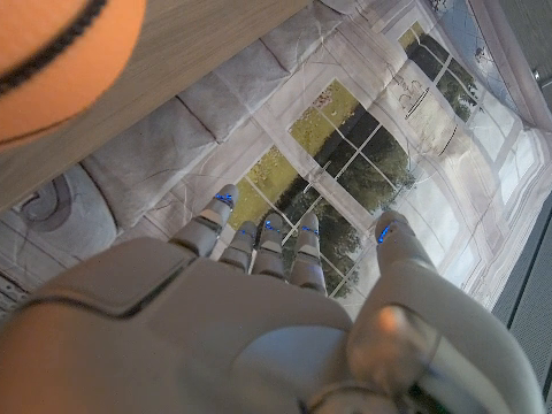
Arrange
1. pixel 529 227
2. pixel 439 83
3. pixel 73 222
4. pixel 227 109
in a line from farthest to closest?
pixel 529 227, pixel 439 83, pixel 227 109, pixel 73 222

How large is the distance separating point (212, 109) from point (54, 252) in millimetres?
290

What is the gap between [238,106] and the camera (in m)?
0.460

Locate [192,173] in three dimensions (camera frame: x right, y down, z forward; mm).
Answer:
(-131, -49, 430)

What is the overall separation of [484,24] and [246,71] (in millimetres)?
809

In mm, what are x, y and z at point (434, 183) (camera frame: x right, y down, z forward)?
(337, -46, 512)

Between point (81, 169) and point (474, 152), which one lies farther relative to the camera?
point (474, 152)

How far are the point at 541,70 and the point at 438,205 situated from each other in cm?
174.3

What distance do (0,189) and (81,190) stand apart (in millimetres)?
90

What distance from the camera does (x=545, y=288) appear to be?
117.5 cm

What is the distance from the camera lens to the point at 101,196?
396 mm

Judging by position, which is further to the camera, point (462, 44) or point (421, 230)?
point (462, 44)

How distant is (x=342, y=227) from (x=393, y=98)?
0.925 feet

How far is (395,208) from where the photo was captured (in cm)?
48.5

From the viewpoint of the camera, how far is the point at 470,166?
556 mm

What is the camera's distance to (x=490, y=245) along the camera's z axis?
61.1 cm

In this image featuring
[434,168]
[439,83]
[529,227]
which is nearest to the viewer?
[434,168]

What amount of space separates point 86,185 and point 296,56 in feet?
1.322

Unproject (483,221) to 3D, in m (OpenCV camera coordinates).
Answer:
(0.519, 0.033, 0.585)

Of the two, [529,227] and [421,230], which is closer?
[421,230]

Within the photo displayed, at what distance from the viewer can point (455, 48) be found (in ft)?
2.210

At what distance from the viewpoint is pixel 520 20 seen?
4.505 ft

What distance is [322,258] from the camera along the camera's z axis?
0.468 m
